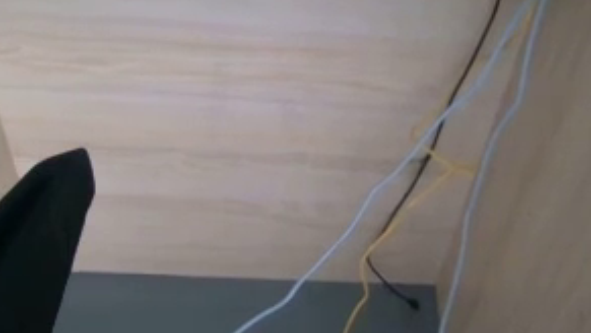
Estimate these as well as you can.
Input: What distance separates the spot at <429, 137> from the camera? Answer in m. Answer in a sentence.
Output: The spot at <429, 137> lies at roughly 0.979 meters from the camera.
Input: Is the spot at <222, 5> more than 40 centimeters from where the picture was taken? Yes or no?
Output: Yes
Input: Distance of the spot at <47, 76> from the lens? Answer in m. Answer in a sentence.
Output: The spot at <47, 76> sits 0.921 meters from the camera.
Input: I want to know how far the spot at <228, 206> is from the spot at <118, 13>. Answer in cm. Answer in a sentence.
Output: The distance separating the spot at <228, 206> and the spot at <118, 13> is roughly 36.1 centimeters.
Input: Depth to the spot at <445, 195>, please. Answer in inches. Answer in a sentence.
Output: From the viewpoint of this photo, the spot at <445, 195> is 41.7 inches away.
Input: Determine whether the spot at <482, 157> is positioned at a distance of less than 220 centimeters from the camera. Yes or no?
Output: Yes
